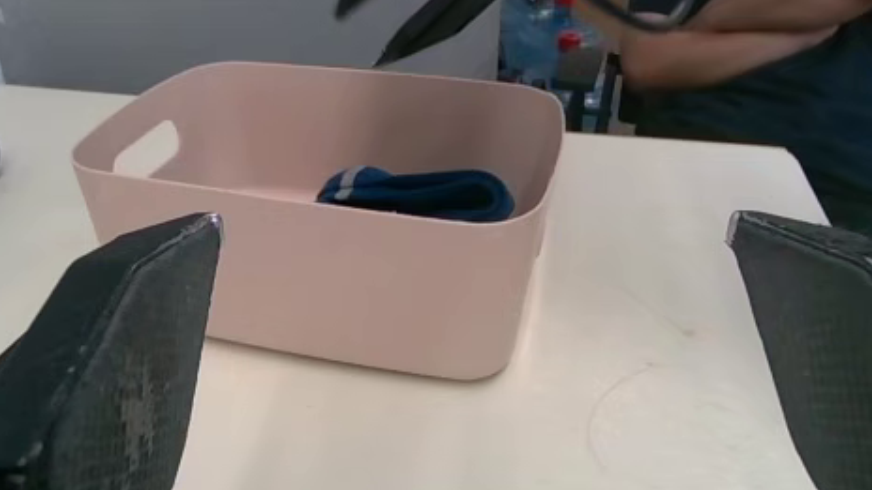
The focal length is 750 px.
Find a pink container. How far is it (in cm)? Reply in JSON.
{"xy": [309, 132], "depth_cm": 48.2}
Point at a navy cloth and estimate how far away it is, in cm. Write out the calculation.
Pixel: (442, 194)
Edges: (320, 191), (512, 198)
Size in pixels = sqrt((512 - 320)^2 + (198 - 191)^2) = 192 px
Physical size ≈ 10.2 cm
Distance from the camera = focal length * physical size / size in pixels = 750 * 10.2 / 192 = 39.8 cm
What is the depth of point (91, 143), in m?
0.379
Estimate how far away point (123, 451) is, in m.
0.068
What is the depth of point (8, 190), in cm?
52.6
